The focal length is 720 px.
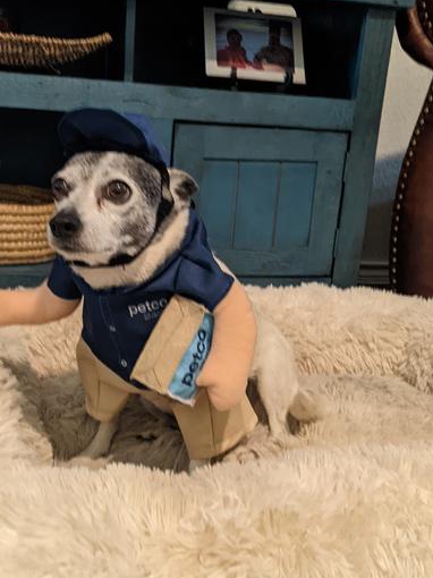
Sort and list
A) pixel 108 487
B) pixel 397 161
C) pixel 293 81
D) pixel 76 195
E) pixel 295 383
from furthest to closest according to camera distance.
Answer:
pixel 397 161 → pixel 293 81 → pixel 295 383 → pixel 76 195 → pixel 108 487

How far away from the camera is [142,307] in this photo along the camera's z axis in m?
0.81

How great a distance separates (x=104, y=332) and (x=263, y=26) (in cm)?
87

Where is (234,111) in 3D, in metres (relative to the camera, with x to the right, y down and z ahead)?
(0.03, -0.33, 1.32)

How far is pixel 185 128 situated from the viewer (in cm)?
130

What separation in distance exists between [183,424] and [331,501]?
0.87ft

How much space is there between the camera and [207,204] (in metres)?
1.35

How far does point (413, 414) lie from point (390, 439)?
0.11m

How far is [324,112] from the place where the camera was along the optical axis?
1.37m

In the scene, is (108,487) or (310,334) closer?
(108,487)

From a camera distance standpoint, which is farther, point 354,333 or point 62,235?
point 354,333

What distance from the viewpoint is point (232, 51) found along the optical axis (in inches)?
55.7

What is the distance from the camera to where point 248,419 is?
889mm

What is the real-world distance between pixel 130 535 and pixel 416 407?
0.70 meters

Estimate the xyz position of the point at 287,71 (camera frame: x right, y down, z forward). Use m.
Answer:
(0.14, -0.43, 1.43)

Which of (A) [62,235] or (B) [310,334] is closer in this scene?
(A) [62,235]

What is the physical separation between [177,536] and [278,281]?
2.99ft

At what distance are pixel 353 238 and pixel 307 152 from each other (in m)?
0.20

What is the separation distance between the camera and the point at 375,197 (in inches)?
81.4

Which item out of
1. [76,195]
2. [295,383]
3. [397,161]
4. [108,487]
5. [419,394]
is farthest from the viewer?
[397,161]

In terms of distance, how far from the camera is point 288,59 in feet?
4.75

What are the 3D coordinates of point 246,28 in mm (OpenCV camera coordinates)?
(60, -521, 1433)

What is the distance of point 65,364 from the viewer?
1.15 metres
